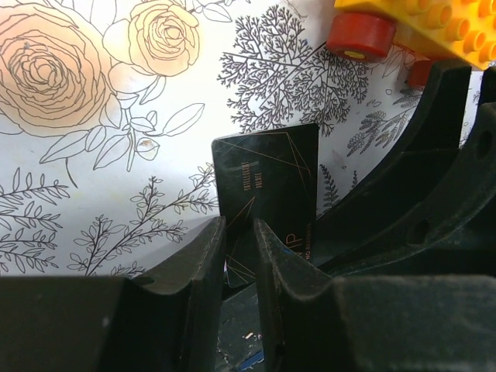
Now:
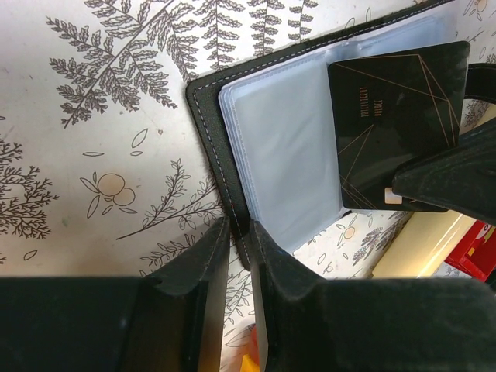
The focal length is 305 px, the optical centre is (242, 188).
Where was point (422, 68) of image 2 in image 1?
moved
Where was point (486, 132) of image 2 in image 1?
moved
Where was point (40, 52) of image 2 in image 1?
out of view
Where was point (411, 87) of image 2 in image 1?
moved
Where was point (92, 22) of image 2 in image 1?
out of view
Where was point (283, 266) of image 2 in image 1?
on the gripper
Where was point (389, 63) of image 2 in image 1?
moved
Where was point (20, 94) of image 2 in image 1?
out of view
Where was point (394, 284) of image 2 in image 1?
on the gripper
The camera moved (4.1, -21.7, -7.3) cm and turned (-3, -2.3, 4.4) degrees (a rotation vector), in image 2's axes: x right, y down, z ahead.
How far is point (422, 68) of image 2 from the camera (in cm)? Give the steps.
Match in image 1: it moved, so can't triangulate
Depth: about 12.4 cm
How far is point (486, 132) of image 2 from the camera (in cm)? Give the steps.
Match in image 1: it moved, so can't triangulate
Depth: about 13.1 cm
